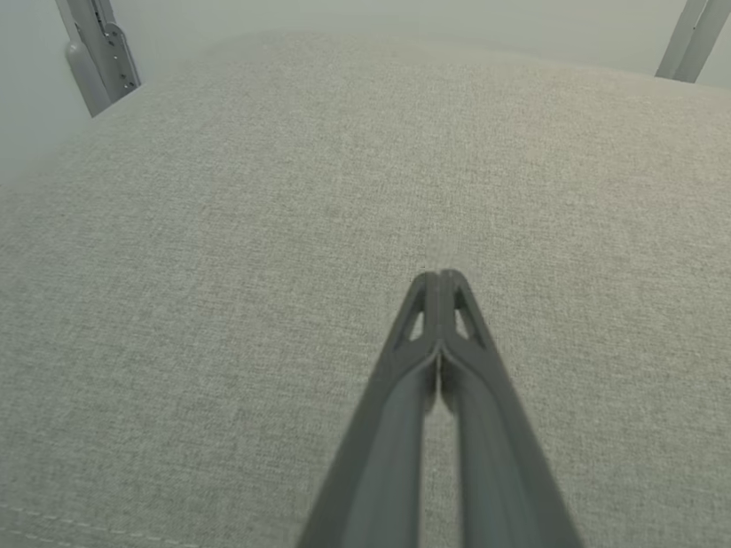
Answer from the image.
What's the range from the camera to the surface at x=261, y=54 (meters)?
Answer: 0.401 meters
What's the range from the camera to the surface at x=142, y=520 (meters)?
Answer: 0.154 meters
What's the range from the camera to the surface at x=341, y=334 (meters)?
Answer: 0.186 meters
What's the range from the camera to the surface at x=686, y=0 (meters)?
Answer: 0.580 meters
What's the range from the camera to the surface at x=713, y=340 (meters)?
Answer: 0.175 meters
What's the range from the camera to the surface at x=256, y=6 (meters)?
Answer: 0.739 meters
